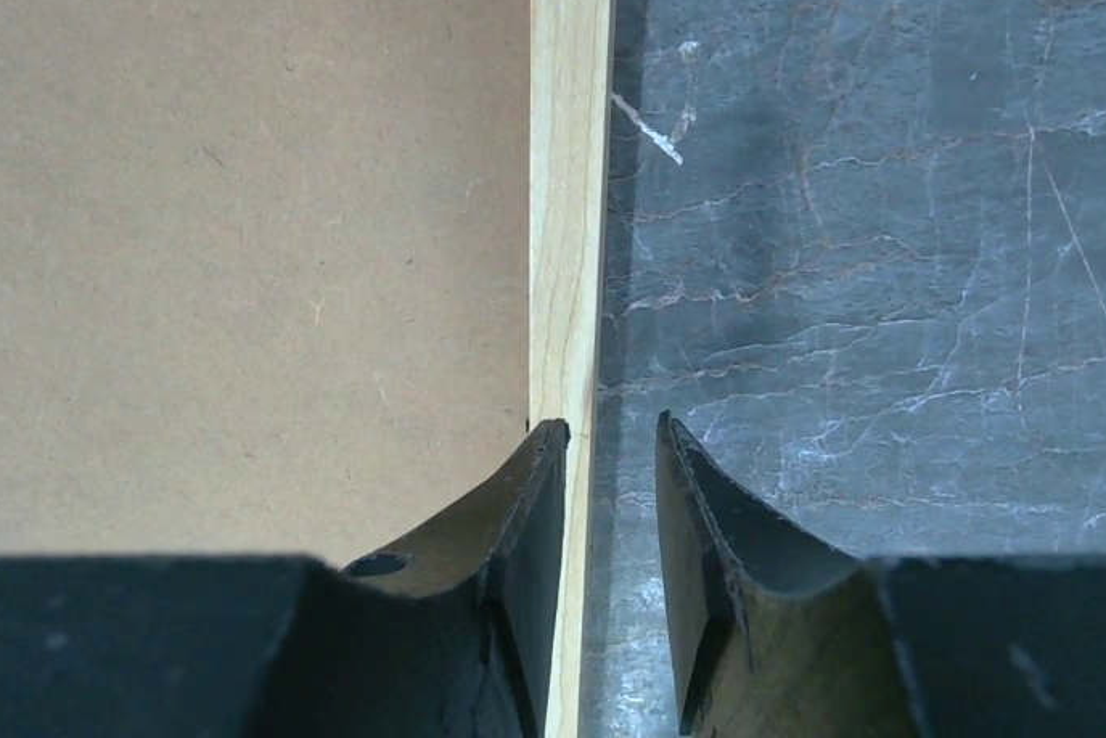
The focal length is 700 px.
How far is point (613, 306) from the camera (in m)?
0.171
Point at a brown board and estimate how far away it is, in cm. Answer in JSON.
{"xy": [235, 134], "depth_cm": 15.3}
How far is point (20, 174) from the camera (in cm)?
16.0
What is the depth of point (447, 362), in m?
0.173
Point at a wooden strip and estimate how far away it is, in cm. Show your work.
Pixel: (571, 259)
Endpoints: (529, 351), (596, 352)
Apparent size = sqrt((596 - 529)^2 + (352 - 351)^2) = 67 px
Physical size ≈ 1.6 cm
Depth = focal length * physical size / apparent size = 700 * 1.6 / 67 = 16.7 cm
